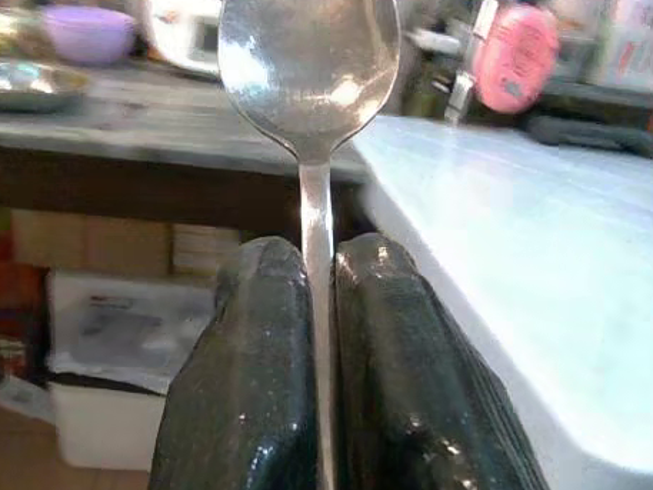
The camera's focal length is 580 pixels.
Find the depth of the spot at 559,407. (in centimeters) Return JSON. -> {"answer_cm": 27.3}
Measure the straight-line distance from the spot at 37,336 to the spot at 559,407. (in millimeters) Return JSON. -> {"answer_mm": 1154}
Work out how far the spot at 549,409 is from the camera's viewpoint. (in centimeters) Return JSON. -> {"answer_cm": 27.5}
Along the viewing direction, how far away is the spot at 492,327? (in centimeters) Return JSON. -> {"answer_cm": 33.5}
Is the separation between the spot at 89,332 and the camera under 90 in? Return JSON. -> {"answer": true}
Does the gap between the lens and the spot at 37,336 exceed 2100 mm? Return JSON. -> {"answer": false}
